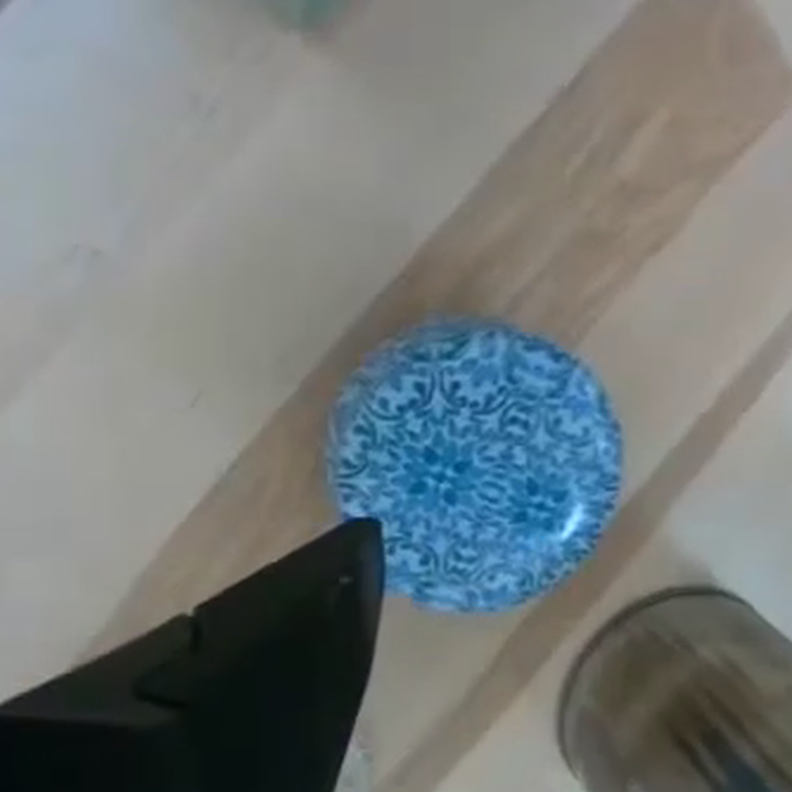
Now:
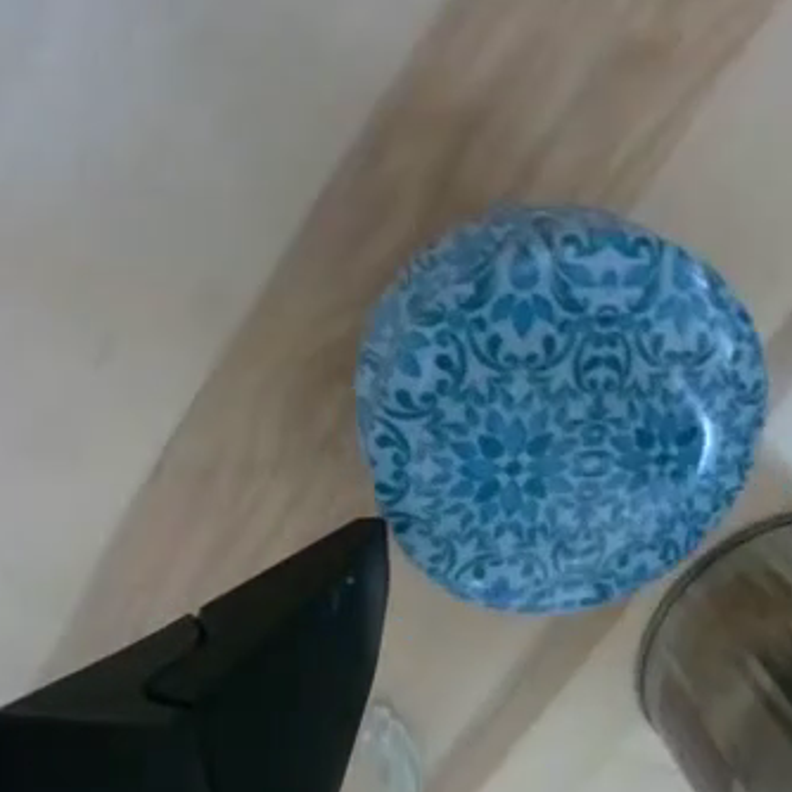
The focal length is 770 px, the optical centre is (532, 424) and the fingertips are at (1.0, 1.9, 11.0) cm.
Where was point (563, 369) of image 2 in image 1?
[493, 418]
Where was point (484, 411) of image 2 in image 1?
[434, 429]
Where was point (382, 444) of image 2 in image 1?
[357, 432]
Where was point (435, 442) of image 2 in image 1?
[394, 440]
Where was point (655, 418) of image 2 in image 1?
[542, 474]
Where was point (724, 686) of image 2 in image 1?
[631, 714]
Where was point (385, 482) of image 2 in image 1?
[350, 460]
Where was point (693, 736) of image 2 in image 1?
[605, 763]
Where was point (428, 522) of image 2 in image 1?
[368, 498]
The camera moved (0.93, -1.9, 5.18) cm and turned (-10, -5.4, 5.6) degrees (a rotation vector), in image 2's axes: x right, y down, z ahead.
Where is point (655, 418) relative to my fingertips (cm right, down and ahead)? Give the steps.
In image 1: (542, 474)
Lens distortion: small
With the camera's turn undone = (542, 474) rotated by (10, 5.4, -5.6) degrees = (613, 334)
Shift in y = 334 - 418 = -84 px
Pixels from centre = 334 - 424 = -90 px
Depth = (focal length × move down - pixels from centre × move ahead) / shift = (770 × (-1.9) - (-90) × 5.18) / (-84) = (-1463 - (-466.2)) / (-84) = -996.8 / (-84) = 11.9 cm
Right of the camera = (x - centre x) × depth / focal length = (655 - 532) × 11.9 / 770 = 1.9 cm
Down from the camera = (y - centre y) × depth / focal length = (418 - 424) × 11.9 / 770 = -0.1 cm
From the fingertips = (right, down, depth) - fingertips = (1.9, -0.1, 11.9) - (1.0, 1.9, 11.0) = (0.9, -2.0, 0.9) cm
Between the fingers? maybe
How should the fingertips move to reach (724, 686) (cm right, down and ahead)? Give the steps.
In image 1: (631, 714)
Lens distortion: small
With the camera's turn undone = (631, 714) rotated by (10, 5.4, -5.6) degrees = (720, 558)
Shift in y = 558 - 686 = -128 px
Pixels from centre = 558 - 424 = 134 px
Depth = (focal length × move down - pixels from centre × move ahead) / shift = (770 × (-1.9) - 134 × 5.18) / (-128) = (-1463 - 694.12) / (-128) = -2157.12 / (-128) = 16.9 cm
Right of the camera = (x - centre x) × depth / focal length = (724 - 532) × 16.9 / 770 = 4.2 cm
Down from the camera = (y - centre y) × depth / focal length = (686 - 424) × 16.9 / 770 = 5.8 cm
From the fingertips = (right, down, depth) - fingertips = (4.2, 5.8, 16.9) - (1.0, 1.9, 11.0) = (3.2, 3.9, 5.9) cm
Between the fingers? no
